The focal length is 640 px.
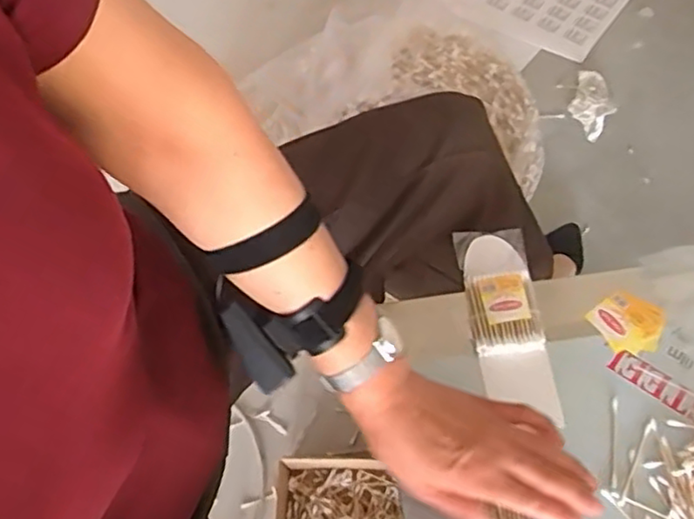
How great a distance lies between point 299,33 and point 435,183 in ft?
3.055

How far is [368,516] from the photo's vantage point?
926 millimetres

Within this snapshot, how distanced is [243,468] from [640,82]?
0.999 meters

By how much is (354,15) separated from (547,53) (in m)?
0.475

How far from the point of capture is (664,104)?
119.3 cm

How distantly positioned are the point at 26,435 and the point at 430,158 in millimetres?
449

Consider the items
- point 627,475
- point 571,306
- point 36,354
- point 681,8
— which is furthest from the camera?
point 681,8

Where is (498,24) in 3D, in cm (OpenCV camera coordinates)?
(30.9, -48.0, 131.7)

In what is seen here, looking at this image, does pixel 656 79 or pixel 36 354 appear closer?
pixel 36 354

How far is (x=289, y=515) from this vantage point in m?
0.932

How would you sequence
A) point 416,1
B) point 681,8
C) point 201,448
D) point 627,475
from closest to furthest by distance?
point 201,448 < point 627,475 < point 416,1 < point 681,8

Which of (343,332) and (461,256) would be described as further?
(461,256)

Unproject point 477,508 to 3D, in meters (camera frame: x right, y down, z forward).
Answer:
(0.094, 0.180, 0.467)

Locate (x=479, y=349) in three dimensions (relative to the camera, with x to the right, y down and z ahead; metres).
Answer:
(0.115, 0.078, 0.558)

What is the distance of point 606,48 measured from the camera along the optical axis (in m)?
1.238

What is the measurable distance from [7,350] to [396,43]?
0.892m

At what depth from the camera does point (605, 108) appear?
1176 millimetres

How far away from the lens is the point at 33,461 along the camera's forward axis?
0.224m

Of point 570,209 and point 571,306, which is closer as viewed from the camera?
point 571,306

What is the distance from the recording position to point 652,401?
0.528 metres

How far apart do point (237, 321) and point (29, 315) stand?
0.730ft

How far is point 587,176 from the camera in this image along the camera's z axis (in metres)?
1.171

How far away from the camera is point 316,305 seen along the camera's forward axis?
1.354ft
